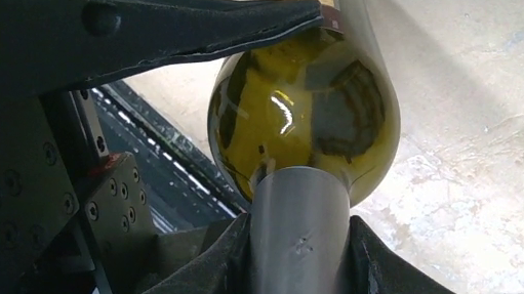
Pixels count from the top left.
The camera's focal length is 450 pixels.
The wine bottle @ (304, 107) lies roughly 3.8 cm from the fingertips.
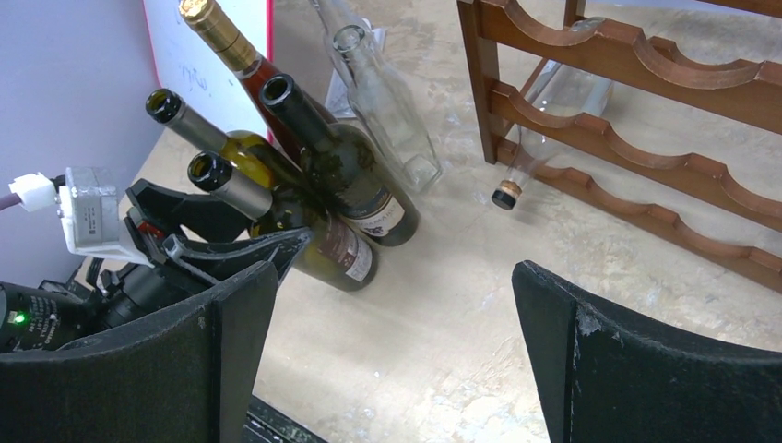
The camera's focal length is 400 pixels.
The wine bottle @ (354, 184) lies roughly 23.9 cm from the fingertips.
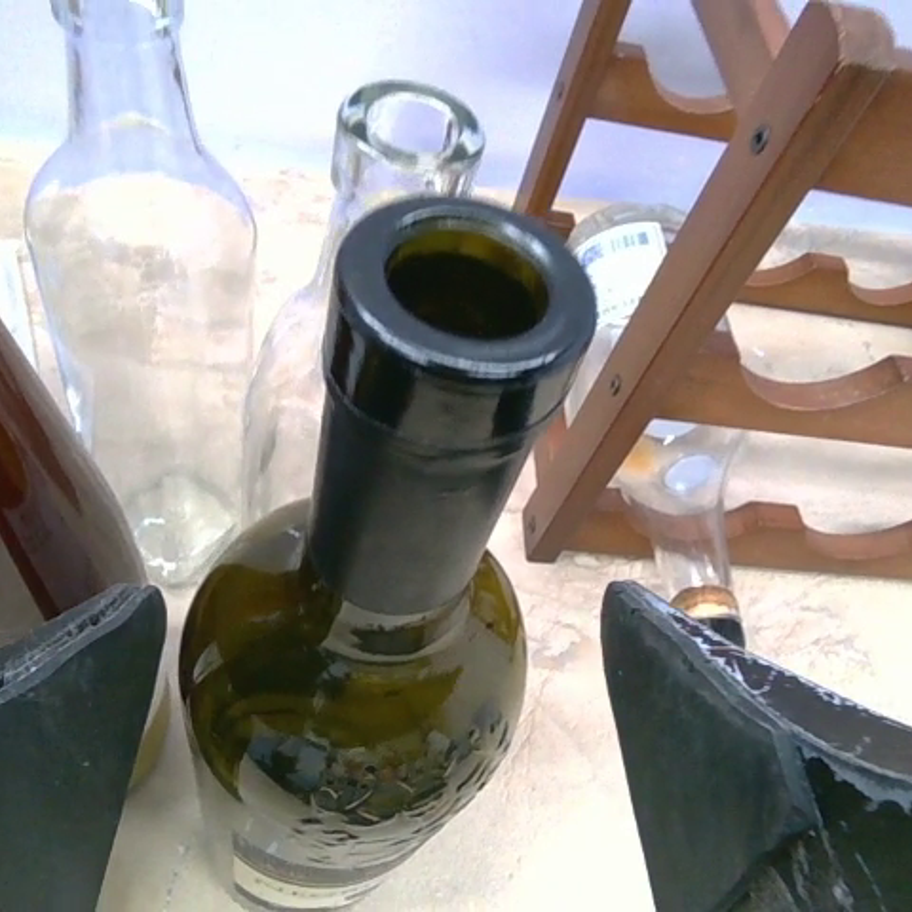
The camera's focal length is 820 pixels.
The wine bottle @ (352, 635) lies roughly 1.2 cm from the fingertips.
